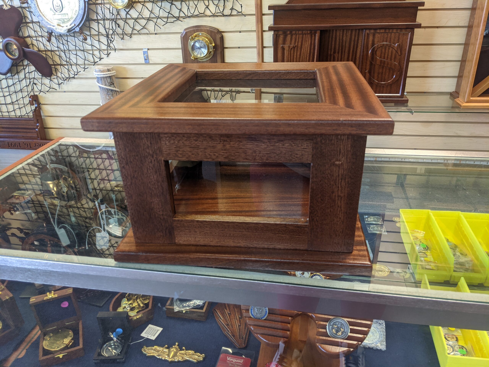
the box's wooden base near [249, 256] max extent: 32.7 centimetres
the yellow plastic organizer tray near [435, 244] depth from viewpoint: 67.3 centimetres
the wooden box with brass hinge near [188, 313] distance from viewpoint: 72.9 centimetres
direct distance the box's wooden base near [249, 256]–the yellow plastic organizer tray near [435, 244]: 27.5 centimetres
